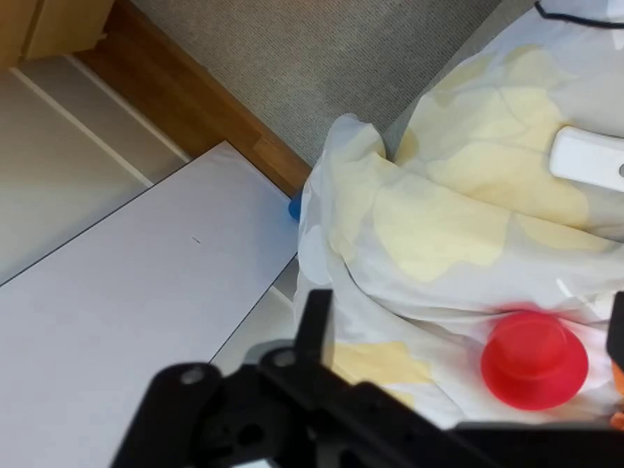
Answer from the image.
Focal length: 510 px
Q1. After spinning the image a half circle, would the red cup lie right or left of centre?
A1. Left

Q2. A person stands in front of the camera, facing it. Which of their hands, right or left, is farther from the red cup?
A2. Right

